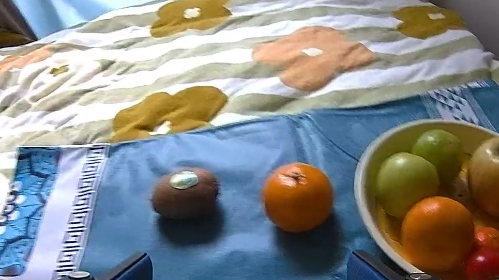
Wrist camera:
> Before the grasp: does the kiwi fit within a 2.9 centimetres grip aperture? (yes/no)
no
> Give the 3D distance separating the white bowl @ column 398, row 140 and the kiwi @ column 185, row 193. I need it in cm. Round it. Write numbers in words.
twenty-one centimetres
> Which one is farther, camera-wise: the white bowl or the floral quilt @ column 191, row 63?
the floral quilt
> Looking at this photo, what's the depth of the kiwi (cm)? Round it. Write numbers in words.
thirty-five centimetres
